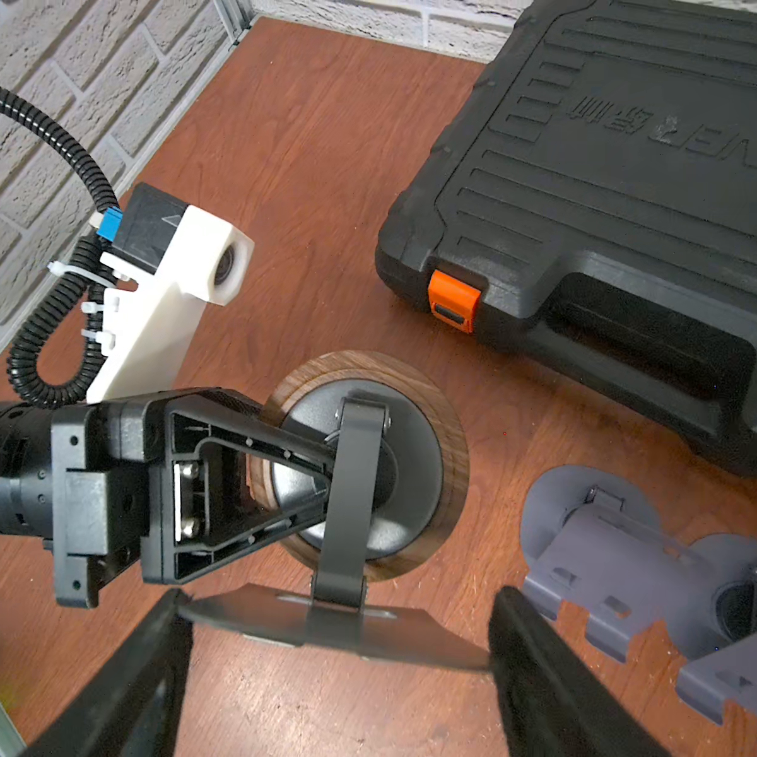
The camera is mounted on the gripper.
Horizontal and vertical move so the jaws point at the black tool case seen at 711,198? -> right by 22.2 centimetres; up by 6.0 centimetres
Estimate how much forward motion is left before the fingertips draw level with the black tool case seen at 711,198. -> about 21.4 centimetres
